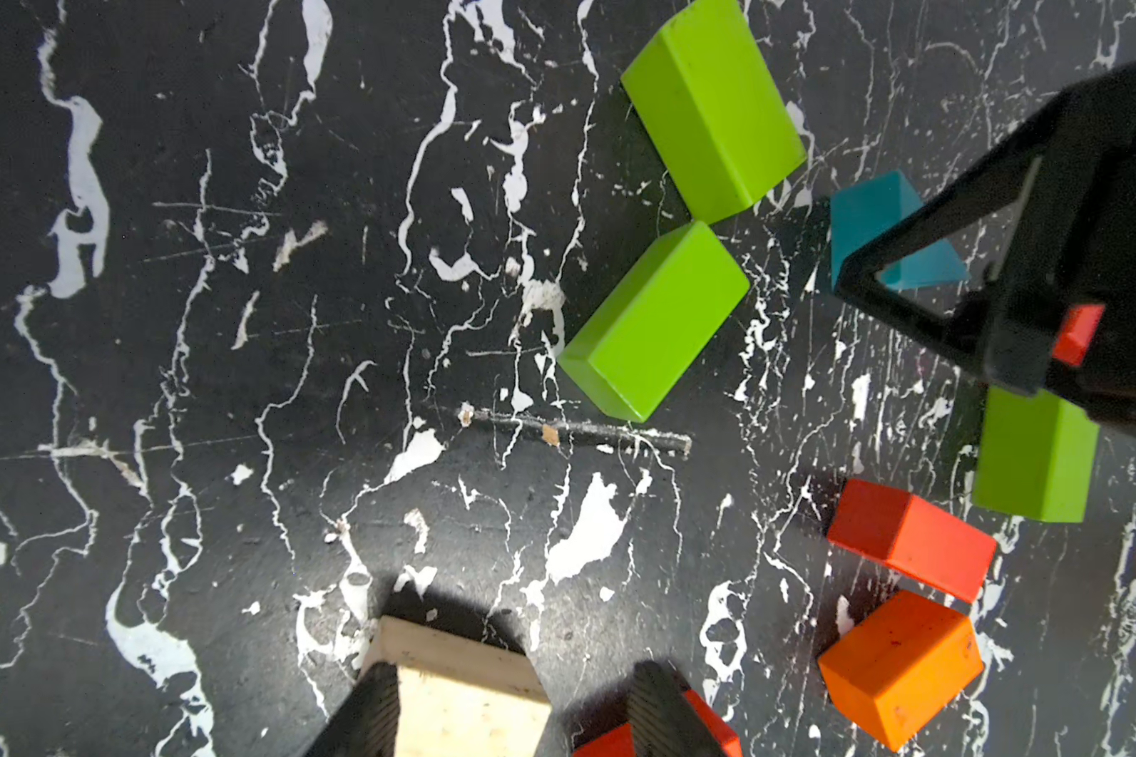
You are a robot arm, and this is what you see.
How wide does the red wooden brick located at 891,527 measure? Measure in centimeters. Best guess: 2.9 cm.
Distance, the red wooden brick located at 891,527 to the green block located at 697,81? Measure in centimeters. approx 17.6 cm
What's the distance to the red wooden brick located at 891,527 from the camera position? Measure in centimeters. Roughly 19.6 cm from the viewpoint.
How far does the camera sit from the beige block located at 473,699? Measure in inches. Roughly 5.9 in.
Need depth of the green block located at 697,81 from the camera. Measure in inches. 6.0 in, roughly.
